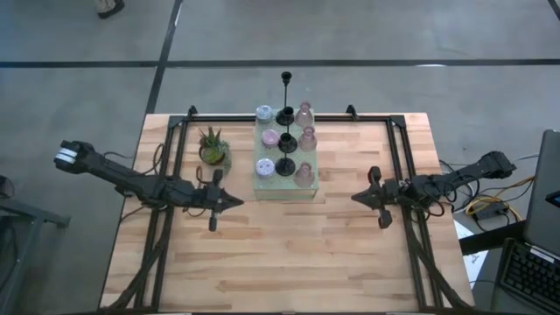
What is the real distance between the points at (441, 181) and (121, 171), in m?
0.934
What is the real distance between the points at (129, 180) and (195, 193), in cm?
18.1
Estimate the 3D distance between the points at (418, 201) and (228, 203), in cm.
57.3
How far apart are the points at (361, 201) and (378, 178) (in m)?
0.093
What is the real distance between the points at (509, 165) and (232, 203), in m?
0.865
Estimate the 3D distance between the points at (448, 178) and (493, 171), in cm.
12.4
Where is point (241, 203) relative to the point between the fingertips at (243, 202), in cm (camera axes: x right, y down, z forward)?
-0.7, 0.1, -1.0
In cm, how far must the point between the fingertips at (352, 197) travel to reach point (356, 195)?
1.4
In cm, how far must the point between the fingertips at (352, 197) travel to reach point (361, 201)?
3.2
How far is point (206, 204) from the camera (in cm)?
78.9
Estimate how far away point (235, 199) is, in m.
0.845
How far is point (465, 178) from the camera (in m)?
0.840
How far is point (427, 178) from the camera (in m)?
0.783
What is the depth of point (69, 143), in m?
0.765
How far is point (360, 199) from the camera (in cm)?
85.0
